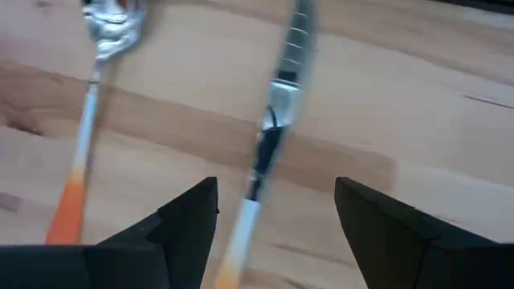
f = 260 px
Q: Work out how far the orange-tipped handle at [63, 235] is from the camera's viewpoint. (Unit: cm)
A: 17.8
Q: Tell me whether the orange-tipped handle at [63, 235] sits left of the fingers. Yes or no?
A: Yes.
Q: Would the gripper still be short of the knife after advancing 10 cm in the direction it points? Yes or no?
A: No.
Q: Based on the hand-eye camera, up or down to aim at the knife?
A: up
Q: If I want the jaws centered on the orange-tipped handle at [63, 235] vertically in the wrist view, how far up or down do I go in cm? Count down as positive.
A: 6.4
Q: What side-to-side motion aligns the claw with the knife in cm? Use signs: + is right.
A: 0.8
